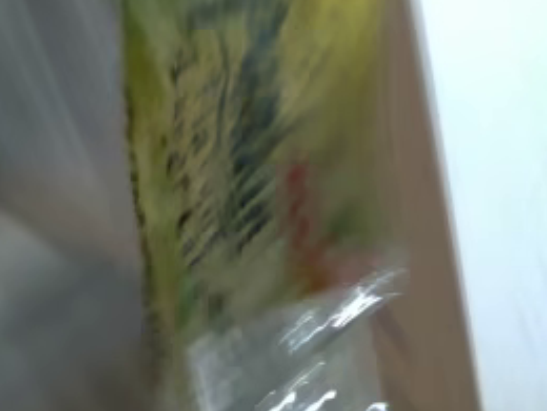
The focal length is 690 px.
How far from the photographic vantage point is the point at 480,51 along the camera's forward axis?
368mm

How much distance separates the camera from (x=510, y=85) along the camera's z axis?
36.7cm

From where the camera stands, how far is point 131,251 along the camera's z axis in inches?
10.84

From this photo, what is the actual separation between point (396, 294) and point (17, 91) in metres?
0.265

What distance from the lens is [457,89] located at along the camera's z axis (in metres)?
0.391

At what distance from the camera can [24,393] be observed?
24.8 centimetres

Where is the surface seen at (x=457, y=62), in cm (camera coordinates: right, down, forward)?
(9.9, -7.6, 38.2)

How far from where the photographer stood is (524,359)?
47.2 centimetres

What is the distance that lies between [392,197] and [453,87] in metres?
0.069

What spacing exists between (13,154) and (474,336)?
36.7 centimetres

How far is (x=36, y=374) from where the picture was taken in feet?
0.820

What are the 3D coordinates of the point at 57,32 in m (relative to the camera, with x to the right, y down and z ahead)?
(-0.075, -0.059, 0.241)

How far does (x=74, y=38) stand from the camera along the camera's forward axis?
0.245 metres

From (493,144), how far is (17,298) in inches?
10.75

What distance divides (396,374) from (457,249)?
92 millimetres

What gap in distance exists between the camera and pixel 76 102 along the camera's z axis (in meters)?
0.249

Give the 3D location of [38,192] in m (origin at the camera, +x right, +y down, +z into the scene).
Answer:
(-0.084, -0.004, 0.243)

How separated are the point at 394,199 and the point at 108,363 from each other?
0.653ft
